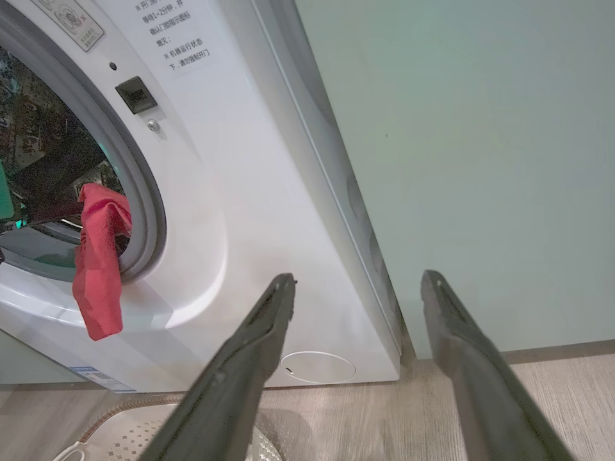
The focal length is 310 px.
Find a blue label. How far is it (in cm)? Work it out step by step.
Location: (100, 378)
Edge pixels: (75, 366), (128, 392)
Apparent size = √((128 - 75)² + (392 - 366)²) = 59 px
Real size ≈ 11.2 cm
Depth = focal length × real size / apparent size = 310 × 11.2 / 59 = 58.8 cm
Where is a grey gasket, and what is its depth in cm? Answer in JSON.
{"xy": [150, 193], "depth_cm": 28.8}
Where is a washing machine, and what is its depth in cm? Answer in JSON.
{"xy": [220, 255], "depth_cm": 32.6}
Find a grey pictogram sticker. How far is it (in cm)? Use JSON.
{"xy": [71, 20], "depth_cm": 19.4}
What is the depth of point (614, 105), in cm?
19.5
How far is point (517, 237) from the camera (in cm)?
27.5
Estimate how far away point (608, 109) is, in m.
0.20
